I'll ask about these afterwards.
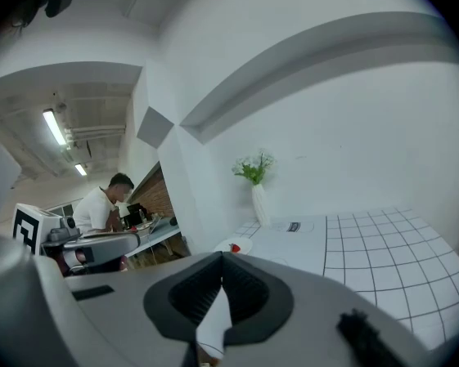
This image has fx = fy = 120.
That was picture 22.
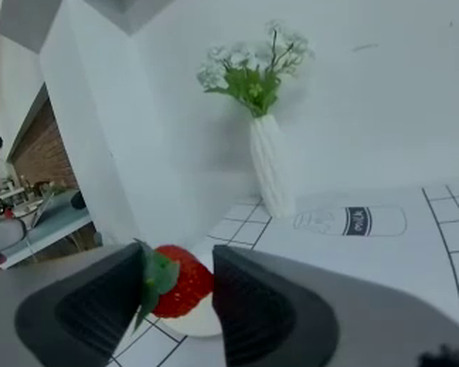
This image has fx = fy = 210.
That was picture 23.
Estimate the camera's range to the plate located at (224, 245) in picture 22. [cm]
It's 50.5 centimetres away.

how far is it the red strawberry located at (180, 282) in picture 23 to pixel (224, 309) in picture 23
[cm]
Looks like 2.7 centimetres.

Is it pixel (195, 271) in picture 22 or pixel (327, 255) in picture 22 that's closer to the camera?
Looks like pixel (195, 271) in picture 22.

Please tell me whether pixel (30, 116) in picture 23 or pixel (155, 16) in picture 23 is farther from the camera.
Looks like pixel (30, 116) in picture 23.

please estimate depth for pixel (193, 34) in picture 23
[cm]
I'd say 44.3 centimetres.

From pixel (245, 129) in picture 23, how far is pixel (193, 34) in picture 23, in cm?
My estimate is 27.4 centimetres.

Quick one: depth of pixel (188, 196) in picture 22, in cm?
It's roughly 77.3 centimetres from the lens.

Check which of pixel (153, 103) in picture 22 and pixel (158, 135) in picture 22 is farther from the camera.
Pixel (158, 135) in picture 22 is the farther one.

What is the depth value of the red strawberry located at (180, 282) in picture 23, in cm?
10.9 centimetres or so.

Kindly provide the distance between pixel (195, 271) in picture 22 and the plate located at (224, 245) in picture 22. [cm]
Looks like 48.0 centimetres.

